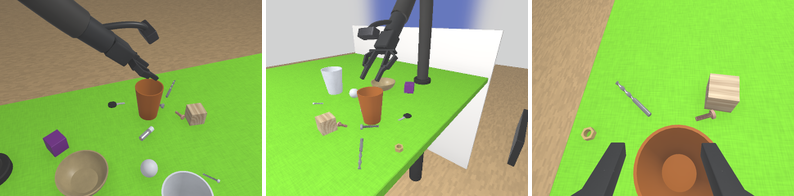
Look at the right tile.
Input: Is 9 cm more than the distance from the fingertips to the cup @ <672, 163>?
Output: no
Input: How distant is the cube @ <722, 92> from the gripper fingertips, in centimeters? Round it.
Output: The fingertips are 16 cm from the cube @ <722, 92>.
